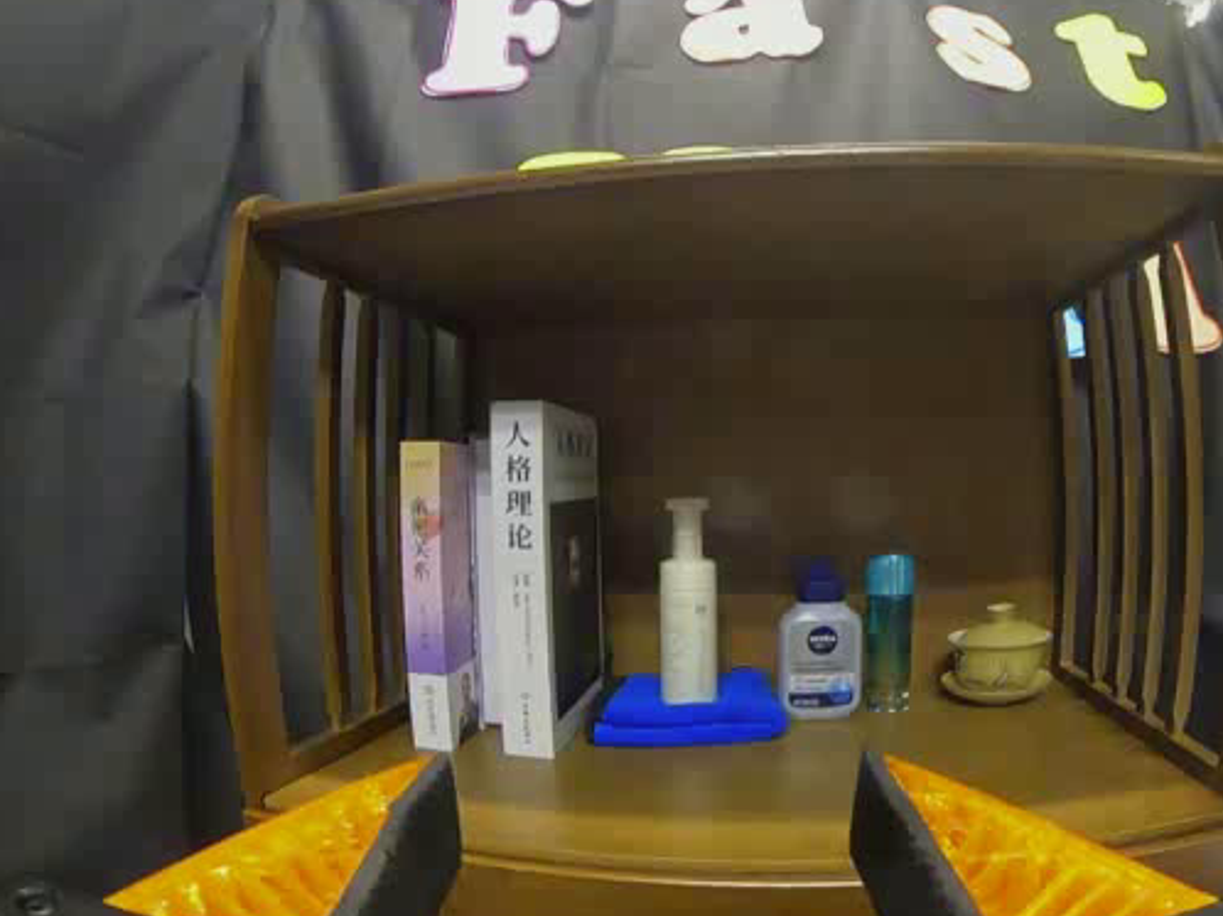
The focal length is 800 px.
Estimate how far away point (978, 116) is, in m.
1.225
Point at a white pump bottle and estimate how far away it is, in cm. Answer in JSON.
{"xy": [691, 573], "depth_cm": 59.2}
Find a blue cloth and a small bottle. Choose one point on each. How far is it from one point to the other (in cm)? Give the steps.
Blue cloth: pixel (637, 720), depth: about 52.4 cm
Small bottle: pixel (821, 629), depth: about 56.9 cm
Gap across the image: about 14.7 cm
Depth gap = 56.9 - 52.4 = 4.5 cm
Straight-line distance = sqrt(gap across the image^2 + depth gap^2) = sqrt(14.7^2 + 4.5^2) = 15.4 cm
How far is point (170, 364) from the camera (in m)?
0.893
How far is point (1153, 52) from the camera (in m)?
1.252
